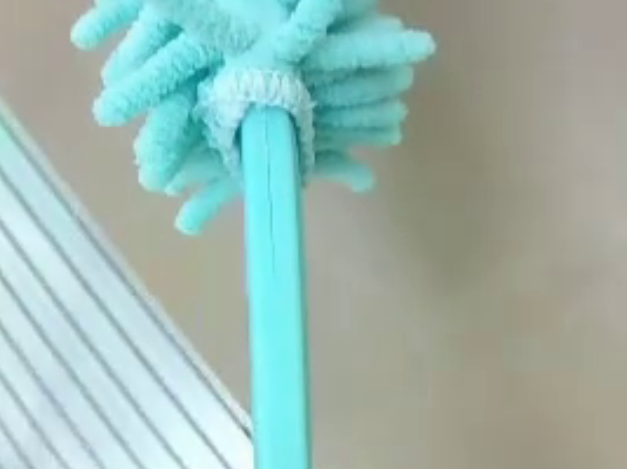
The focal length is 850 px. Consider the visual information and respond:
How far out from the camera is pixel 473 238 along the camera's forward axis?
408 mm

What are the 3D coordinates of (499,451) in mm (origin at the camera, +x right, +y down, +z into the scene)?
(93, 106, 401)

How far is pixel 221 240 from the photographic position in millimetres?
451

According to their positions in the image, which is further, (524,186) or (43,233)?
(43,233)

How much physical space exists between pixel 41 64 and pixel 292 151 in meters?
0.399

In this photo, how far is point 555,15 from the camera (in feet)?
1.298

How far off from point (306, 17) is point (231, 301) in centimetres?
32.0

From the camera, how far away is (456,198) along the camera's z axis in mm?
412

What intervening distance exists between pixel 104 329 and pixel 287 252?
524mm

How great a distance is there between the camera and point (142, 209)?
1.536 feet

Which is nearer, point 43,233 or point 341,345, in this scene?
point 341,345

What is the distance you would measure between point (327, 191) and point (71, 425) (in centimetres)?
33.8

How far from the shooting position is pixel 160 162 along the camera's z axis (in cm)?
16.5

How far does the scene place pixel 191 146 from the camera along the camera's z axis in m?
0.166

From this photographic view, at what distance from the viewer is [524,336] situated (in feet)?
1.309

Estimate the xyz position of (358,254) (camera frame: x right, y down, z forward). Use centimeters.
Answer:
(2.3, 1.0, 42.7)

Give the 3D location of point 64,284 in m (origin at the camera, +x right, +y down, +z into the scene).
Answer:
(-0.196, 0.039, 0.648)

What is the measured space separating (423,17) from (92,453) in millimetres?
425

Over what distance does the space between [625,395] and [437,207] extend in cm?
12.9

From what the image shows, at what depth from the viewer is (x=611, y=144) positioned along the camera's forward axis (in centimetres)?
38.7
